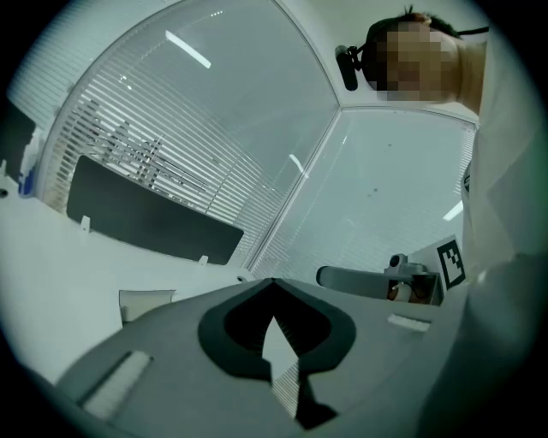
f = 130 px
Comparing how far the spot at pixel 292,209 and the spot at pixel 194,111 are from the camera, the farther is the spot at pixel 292,209.
The distance from the camera to the spot at pixel 315,251 comes out to 679 mm.
Depth-wise, of the spot at pixel 379,237 and the spot at pixel 272,179, the nearer is the spot at pixel 379,237.
Along the camera's viewing axis, the spot at pixel 199,199 is 526 mm out.
